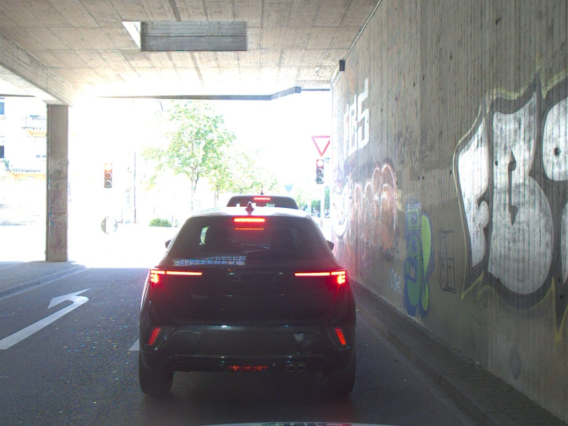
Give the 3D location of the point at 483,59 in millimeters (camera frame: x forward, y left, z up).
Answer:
(5560, -1930, 1412)

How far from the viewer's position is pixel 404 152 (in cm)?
849

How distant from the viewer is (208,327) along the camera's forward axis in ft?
13.8

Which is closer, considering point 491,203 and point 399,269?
point 491,203

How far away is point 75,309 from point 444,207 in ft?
18.6

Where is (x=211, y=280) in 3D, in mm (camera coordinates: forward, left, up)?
(4295, 543, -486)

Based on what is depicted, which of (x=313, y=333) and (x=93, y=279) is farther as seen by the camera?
(x=93, y=279)

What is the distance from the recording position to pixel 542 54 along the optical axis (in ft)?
14.6

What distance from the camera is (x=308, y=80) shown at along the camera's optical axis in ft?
51.4

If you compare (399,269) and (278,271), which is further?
(399,269)

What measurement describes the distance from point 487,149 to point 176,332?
3.34 m

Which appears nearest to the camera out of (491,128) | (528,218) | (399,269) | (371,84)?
(528,218)

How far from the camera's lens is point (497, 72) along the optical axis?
17.4ft

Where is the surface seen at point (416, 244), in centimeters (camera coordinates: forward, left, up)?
(777, -179, -40)

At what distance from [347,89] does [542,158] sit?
937 cm

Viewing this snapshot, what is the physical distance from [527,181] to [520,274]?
0.74 meters

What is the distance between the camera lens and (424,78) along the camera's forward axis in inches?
292

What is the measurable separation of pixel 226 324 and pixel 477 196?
2.98 metres

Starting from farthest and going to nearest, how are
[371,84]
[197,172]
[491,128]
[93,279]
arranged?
1. [197,172]
2. [93,279]
3. [371,84]
4. [491,128]

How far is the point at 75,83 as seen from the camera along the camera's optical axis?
600 inches

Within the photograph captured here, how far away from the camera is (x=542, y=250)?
444 cm

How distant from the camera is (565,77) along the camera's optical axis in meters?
4.12

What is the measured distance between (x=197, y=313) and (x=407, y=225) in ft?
15.0
